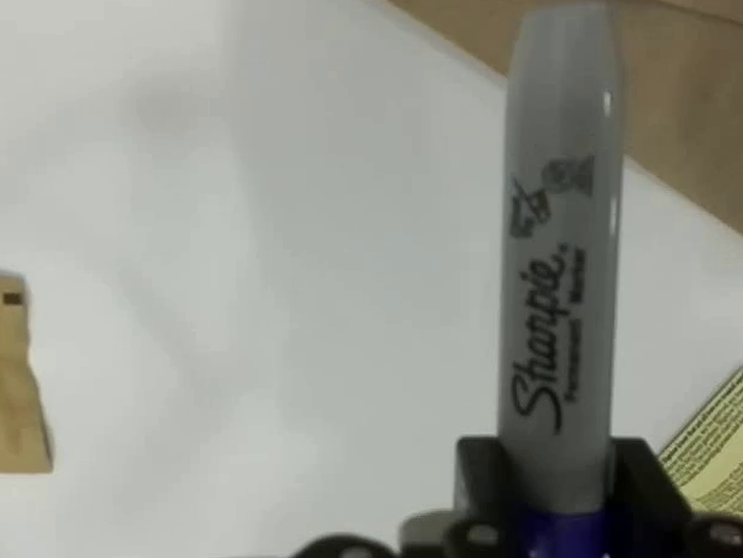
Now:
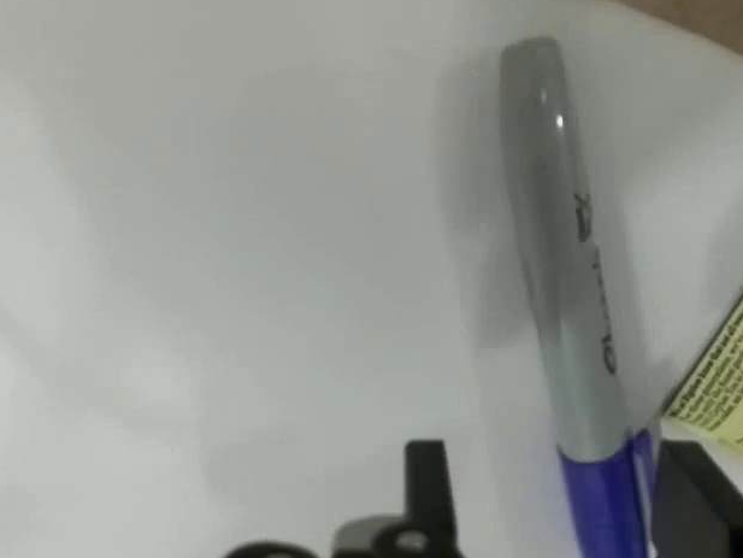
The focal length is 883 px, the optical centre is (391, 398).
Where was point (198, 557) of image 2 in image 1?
[298, 509]
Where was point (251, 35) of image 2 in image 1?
[422, 167]
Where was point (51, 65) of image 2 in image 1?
[294, 165]
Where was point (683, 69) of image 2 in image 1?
[696, 234]
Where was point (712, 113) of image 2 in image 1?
[711, 266]
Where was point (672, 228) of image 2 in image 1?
[673, 338]
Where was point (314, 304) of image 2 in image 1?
[421, 345]
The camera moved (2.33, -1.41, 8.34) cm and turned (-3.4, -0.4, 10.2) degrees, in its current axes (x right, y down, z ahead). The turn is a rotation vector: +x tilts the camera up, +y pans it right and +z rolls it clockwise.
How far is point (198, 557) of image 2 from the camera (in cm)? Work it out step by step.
In image 1: (298, 509)
Lens distortion: small
Without the rotation = (298, 509) rotated by (3.4, 0.4, -10.2) degrees = (321, 470)
Parallax in x = 321 - 198 = 123 px
Pixels from centre = 321 - 391 = -70 px
Depth = (focal length × move right - pixels from centre × move ahead) / parallax = (883 × 2.33 - (-70) × 8.34) / 123 = (2057.39 - (-583.8)) / 123 = 2641.19 / 123 = 21.5 cm
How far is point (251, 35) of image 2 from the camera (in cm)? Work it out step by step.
In image 1: (422, 167)
Lens distortion: small
Without the rotation = (422, 167) rotated by (3.4, 0.4, -10.2) degrees = (382, 108)
Parallax in x = 382 - 251 = 131 px
Pixels from centre = 382 - 391 = -9 px
Depth = (focal length × move right - pixels from centre × move ahead) / parallax = (883 × 2.33 - (-9) × 8.34) / 131 = (2057.39 - (-75.06)) / 131 = 2132.45 / 131 = 16.3 cm
